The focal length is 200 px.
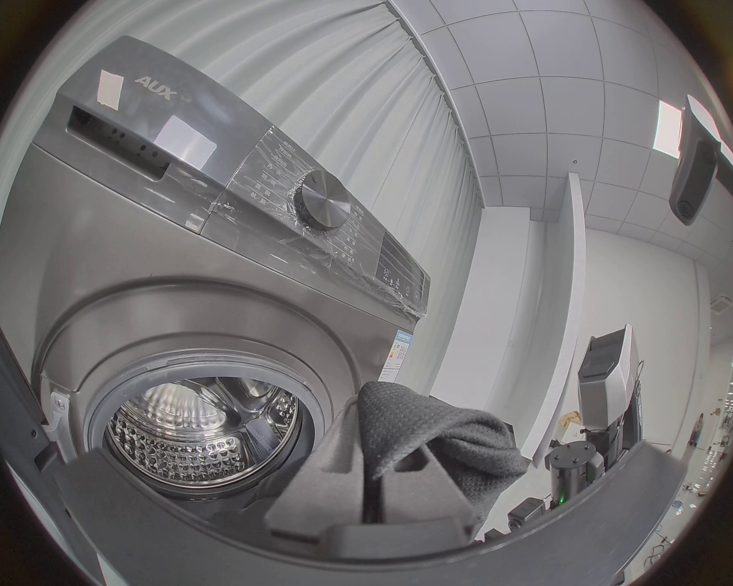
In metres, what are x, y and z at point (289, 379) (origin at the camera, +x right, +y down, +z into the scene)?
(-0.088, 0.098, 0.205)

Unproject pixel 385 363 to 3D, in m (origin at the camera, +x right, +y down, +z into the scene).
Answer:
(0.033, 0.123, 0.334)

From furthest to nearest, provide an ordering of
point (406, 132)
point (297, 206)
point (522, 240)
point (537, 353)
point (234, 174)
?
1. point (522, 240)
2. point (537, 353)
3. point (406, 132)
4. point (297, 206)
5. point (234, 174)

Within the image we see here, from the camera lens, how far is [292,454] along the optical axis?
0.277 metres

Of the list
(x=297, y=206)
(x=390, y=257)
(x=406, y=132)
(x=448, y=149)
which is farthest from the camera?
(x=448, y=149)

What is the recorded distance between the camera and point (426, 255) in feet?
4.802

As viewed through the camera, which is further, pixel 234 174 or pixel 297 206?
pixel 297 206

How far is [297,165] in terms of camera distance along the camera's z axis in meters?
0.164

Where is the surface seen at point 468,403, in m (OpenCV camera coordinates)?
(1.208, 1.317, 2.003)

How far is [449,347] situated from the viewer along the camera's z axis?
232.0cm

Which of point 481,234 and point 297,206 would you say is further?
point 481,234

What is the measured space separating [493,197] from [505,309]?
5.260ft

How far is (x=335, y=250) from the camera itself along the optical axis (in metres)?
0.203

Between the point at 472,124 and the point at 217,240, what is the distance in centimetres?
248.3

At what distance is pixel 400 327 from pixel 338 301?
15.5 centimetres

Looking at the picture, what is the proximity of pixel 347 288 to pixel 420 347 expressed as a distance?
1.655m

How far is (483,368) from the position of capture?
2053 millimetres

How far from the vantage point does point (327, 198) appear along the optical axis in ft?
0.583

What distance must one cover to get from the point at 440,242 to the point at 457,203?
564 millimetres

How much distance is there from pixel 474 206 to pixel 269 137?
2781 millimetres

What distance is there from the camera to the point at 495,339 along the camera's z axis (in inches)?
81.85

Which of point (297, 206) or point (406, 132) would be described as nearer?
point (297, 206)

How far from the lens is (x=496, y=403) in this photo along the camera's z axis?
1.917 metres
